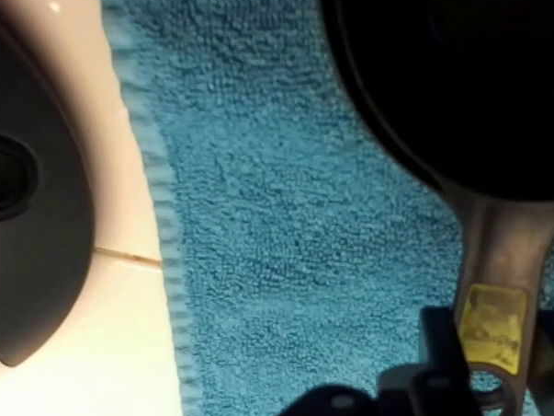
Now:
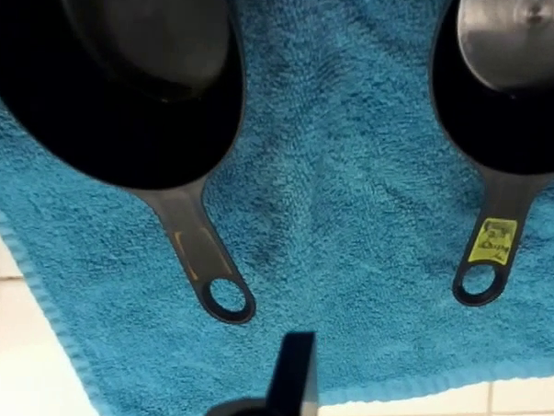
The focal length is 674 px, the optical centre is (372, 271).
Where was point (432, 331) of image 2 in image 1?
out of view
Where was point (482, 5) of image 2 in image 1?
out of view
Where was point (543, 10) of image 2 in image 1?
out of view
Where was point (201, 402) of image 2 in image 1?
out of view
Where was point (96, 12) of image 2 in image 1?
out of view
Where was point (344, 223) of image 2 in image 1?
out of view
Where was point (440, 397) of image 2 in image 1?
out of view
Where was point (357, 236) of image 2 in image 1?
out of view
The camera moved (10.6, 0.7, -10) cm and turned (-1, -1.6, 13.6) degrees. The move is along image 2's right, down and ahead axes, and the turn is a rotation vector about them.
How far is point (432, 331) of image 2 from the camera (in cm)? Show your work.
Match in image 1: out of view, so can't triangulate
Depth ≈ 34.6 cm
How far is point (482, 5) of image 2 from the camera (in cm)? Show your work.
Match in image 1: out of view, so can't triangulate
Depth ≈ 24.8 cm
